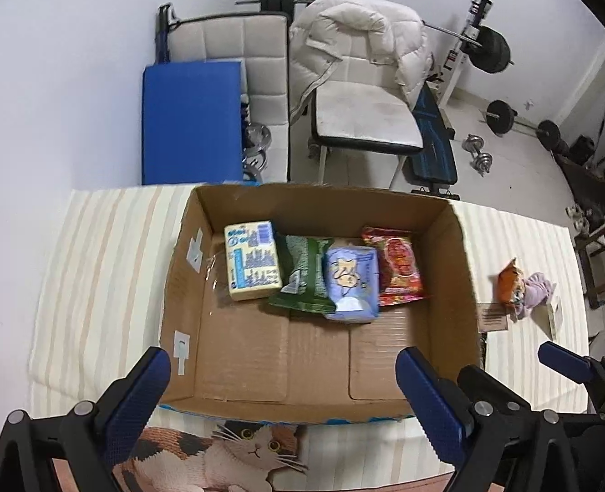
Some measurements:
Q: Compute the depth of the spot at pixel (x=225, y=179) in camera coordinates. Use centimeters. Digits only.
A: 73.1
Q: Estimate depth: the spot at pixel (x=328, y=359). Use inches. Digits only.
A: 12.8
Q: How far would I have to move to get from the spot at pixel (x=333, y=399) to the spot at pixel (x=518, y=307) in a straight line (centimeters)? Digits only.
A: 33.5
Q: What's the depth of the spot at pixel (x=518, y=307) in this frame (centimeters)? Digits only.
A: 35.1
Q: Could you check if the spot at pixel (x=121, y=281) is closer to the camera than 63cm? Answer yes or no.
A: yes
